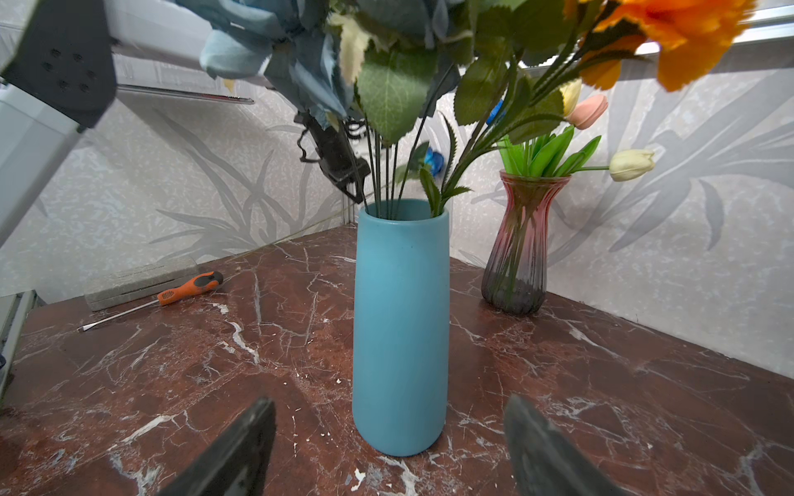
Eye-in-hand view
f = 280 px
Question: If the orange marigold at 693,28 started tipping sideways toward the blue vase at 401,321, which side of the orange marigold at 693,28, left or right as the camera sees it, would need a brace?
Answer: Left.

Question: Would sliding the blue vase at 401,321 rightward in the image start closing the horizontal gap to the orange marigold at 693,28?
Answer: Yes.

Question: A caption banner slides in from one edge of the photo. From which edge, bottom or top, must it come to cover the blue vase at 401,321 before the orange marigold at 693,28?
Answer: Bottom.

